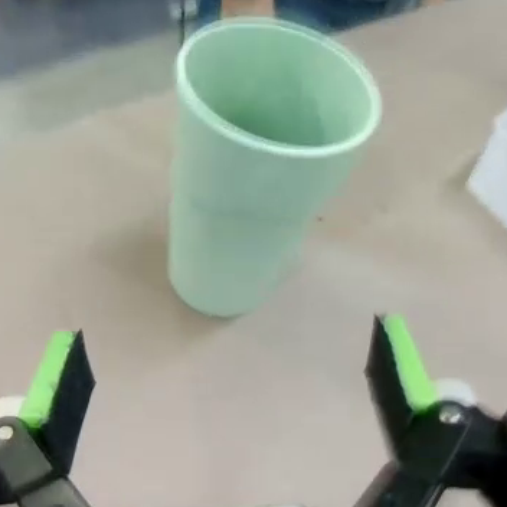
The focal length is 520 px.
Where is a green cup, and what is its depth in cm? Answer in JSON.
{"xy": [268, 172], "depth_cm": 19.7}
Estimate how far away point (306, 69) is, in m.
0.247
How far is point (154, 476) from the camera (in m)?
0.250
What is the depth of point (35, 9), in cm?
188.3
